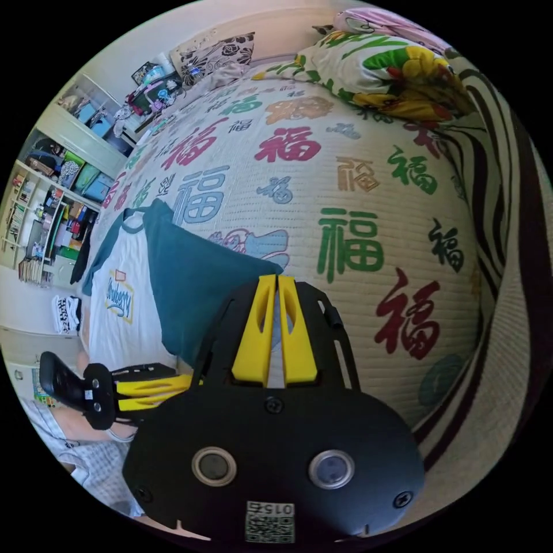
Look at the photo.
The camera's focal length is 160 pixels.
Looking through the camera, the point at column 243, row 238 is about 26 cm away.
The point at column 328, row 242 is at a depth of 23 cm.
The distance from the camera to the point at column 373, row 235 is 21 cm.
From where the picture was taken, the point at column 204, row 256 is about 26 cm away.
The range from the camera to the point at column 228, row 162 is 30 cm.
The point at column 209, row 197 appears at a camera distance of 30 cm.
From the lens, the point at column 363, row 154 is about 24 cm away.
